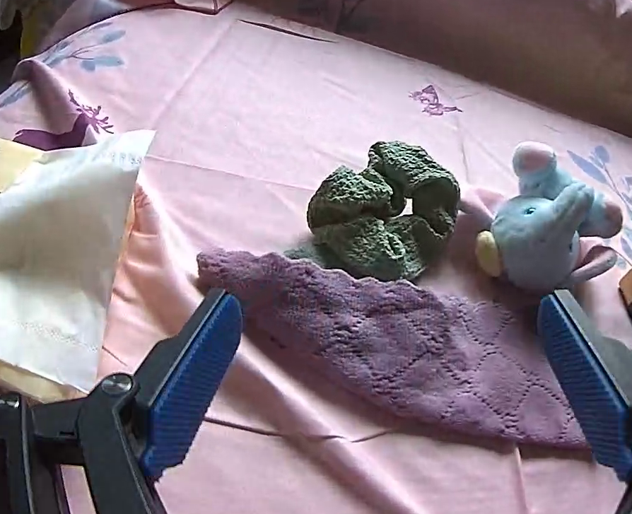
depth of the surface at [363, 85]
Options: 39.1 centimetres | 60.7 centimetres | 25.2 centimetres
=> 39.1 centimetres
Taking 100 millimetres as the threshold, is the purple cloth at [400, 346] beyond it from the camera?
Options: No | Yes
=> Yes
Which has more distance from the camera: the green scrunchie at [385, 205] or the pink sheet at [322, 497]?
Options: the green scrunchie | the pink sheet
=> the green scrunchie
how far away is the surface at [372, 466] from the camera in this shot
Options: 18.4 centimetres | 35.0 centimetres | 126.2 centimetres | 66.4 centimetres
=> 18.4 centimetres
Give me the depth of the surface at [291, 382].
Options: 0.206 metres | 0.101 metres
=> 0.206 metres
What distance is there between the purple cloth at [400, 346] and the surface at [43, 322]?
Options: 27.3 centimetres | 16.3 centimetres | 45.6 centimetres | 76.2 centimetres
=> 16.3 centimetres
